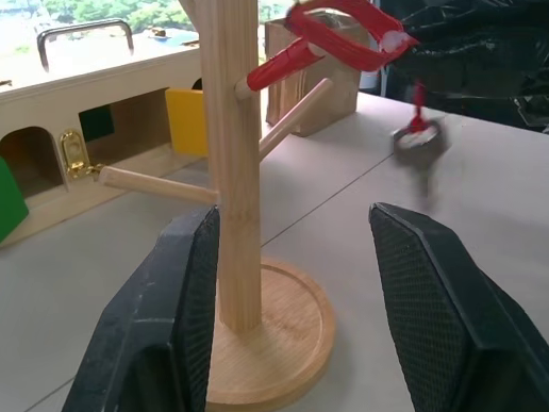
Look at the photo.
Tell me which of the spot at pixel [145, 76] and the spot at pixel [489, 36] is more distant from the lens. The spot at pixel [145, 76], it's more distant.
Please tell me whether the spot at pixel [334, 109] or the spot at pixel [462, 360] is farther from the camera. The more distant is the spot at pixel [334, 109].
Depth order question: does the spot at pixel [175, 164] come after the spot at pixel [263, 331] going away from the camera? Yes.
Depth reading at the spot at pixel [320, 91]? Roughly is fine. It's about 30 cm away.
